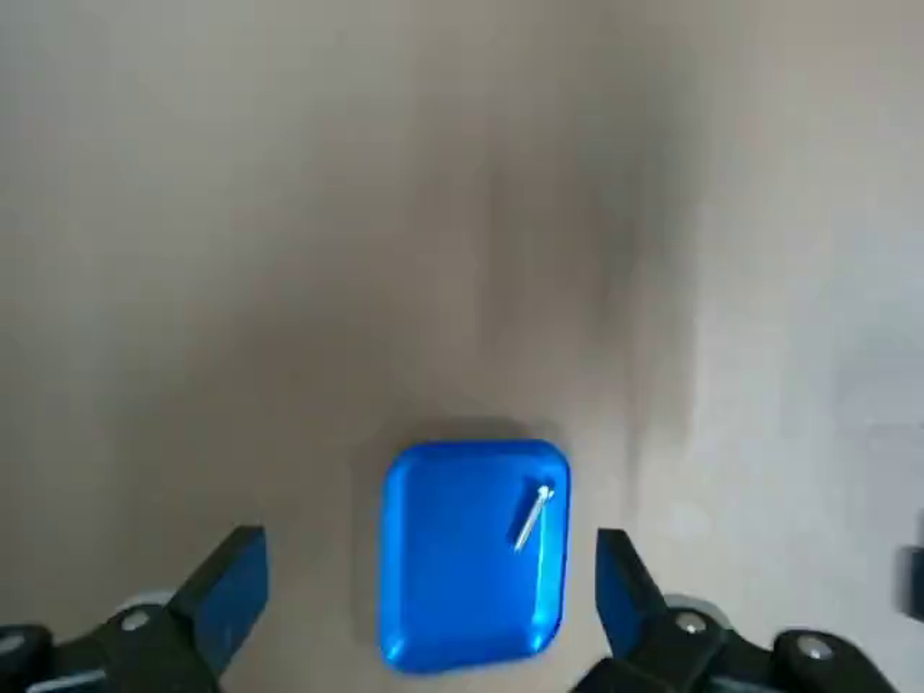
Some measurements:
Operator: In gripper-forward terms, how far away is the long screw located at <533, 517> from the tips?
Robot: 9.9 cm
Operator: Left or right of the claw is the long screw located at <533, 517>?
Robot: right
